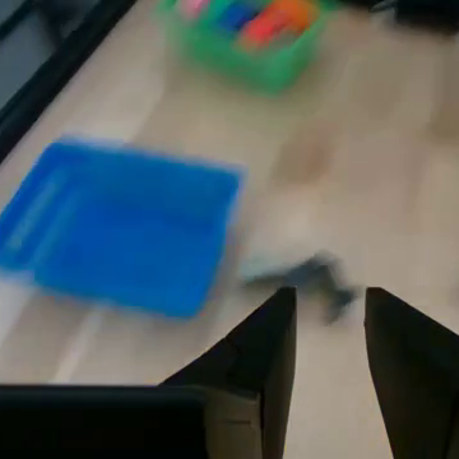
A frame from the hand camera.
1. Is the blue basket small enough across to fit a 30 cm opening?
Yes.
